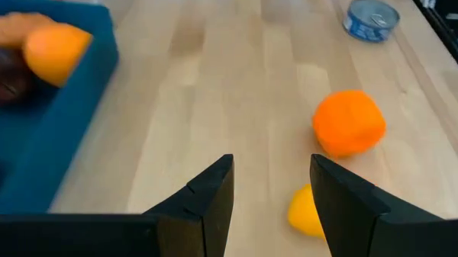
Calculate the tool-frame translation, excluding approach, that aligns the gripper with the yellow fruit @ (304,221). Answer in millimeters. right: 41mm, then down: 104mm
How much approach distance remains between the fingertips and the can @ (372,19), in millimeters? ~352mm
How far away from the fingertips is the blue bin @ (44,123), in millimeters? ~205mm
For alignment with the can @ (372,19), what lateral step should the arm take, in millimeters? right: 201mm
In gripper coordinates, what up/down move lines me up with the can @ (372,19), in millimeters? up: 77mm
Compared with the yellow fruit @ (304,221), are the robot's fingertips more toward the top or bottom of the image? top
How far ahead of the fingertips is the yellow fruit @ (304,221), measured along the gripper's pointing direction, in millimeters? ~80mm
